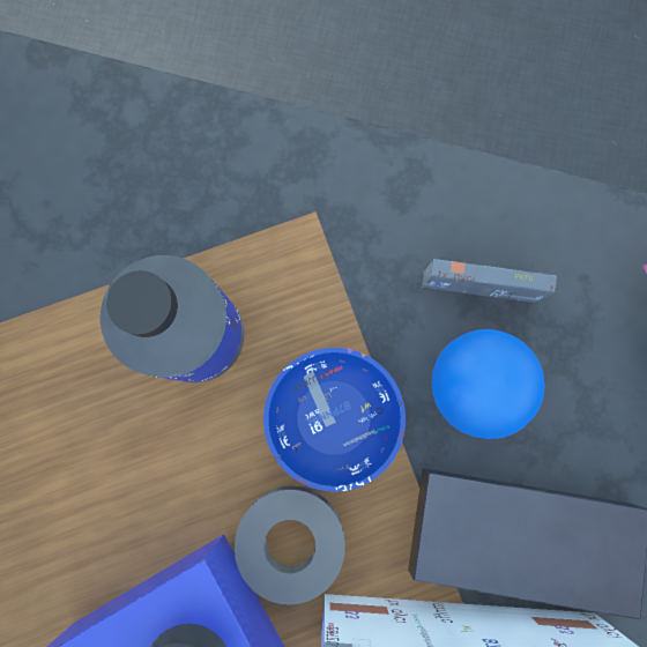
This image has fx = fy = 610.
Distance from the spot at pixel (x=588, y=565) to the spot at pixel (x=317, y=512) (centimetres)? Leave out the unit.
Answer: 16.7
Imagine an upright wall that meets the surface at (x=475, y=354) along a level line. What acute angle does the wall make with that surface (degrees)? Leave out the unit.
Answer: 51
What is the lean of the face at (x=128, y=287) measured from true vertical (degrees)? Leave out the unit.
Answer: 90
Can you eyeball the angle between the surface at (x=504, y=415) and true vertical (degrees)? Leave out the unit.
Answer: 54
